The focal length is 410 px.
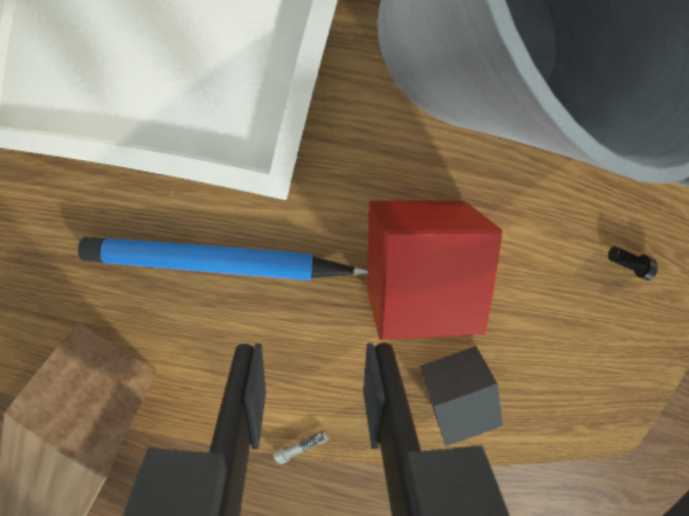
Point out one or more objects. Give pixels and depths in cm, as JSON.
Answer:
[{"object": "tray", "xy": [163, 39], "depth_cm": 12.8}, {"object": "block", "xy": [463, 396], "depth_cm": 16.5}, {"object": "cube", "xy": [430, 268], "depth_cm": 13.0}, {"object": "pen", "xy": [211, 259], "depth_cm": 15.5}, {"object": "bolt", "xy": [286, 452], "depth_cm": 20.3}, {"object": "mug", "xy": [580, 34], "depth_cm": 11.9}]

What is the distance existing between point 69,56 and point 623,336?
1.017ft

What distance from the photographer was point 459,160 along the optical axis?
0.157 meters

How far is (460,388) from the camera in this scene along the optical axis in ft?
0.558

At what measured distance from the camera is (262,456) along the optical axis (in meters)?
0.214

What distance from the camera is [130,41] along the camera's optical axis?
12.7 centimetres

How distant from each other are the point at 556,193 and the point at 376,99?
0.090 meters

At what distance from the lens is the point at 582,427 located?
0.742 feet

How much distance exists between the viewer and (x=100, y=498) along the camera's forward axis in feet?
0.756

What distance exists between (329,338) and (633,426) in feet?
0.803

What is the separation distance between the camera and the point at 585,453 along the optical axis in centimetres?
23.9

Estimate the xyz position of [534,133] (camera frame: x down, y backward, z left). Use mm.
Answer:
(-25, -73, -38)

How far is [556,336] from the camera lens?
194mm

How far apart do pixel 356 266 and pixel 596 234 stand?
0.389 ft

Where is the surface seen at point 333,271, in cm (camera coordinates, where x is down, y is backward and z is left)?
(0.5, -16.3, 0.4)
